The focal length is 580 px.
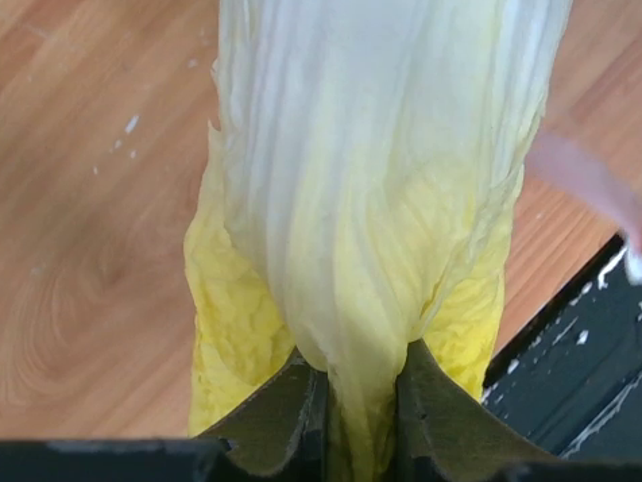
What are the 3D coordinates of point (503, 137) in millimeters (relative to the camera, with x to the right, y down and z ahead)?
(35, -20, 110)

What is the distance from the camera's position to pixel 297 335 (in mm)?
105

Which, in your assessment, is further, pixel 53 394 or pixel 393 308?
pixel 53 394

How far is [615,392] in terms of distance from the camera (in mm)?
318

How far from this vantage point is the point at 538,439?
1.045 ft

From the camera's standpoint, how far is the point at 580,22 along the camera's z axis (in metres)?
0.280

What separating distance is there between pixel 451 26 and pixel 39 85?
219 mm

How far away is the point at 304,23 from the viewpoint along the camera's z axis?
0.324ft

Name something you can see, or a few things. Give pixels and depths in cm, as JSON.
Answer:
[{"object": "yellow cabbage", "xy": [383, 162], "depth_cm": 10.0}]

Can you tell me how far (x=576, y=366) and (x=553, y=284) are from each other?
52 mm

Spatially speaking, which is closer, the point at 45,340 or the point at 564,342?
the point at 45,340

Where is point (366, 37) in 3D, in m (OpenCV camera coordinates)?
(0.008, -0.033, 0.097)

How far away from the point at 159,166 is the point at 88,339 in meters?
0.089

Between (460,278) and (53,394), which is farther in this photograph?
(53,394)

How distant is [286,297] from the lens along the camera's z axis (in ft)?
0.343

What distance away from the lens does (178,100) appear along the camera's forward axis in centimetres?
26.9

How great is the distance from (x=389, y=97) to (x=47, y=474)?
0.079 meters

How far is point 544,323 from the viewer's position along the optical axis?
30.9 centimetres
